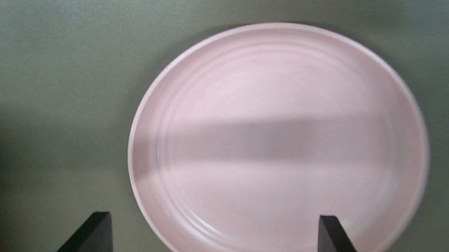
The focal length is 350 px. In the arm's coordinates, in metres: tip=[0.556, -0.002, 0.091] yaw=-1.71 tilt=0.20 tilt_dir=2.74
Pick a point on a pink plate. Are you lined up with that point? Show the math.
Pink plate: pixel (275, 126)
Where the gripper would land: (230, 149)
Gap right in the picture ≈ 0.033 m
Gap up in the picture ≈ 0.018 m
Picture right, in the arm's axes = (cos(yaw), sin(yaw)) = (cos(-1.71), sin(-1.71)) = (-0.139, -0.990)
Picture up, in the arm's axes = (-sin(yaw), cos(yaw)) = (0.990, -0.139)
Move = gap right · picture right + gap up · picture up = 0.033 · (-0.139, -0.990) + 0.018 · (0.990, -0.139) = (0.013, -0.035) m
Goal = tip + move = (0.556, -0.002) + (0.013, -0.035) = (0.569, -0.037) m
Length of the move = √(0.013² + (-0.035)²) = 0.037 m
Lined up (within 0.02 m)? 0.037 ≥ 0.02, so no
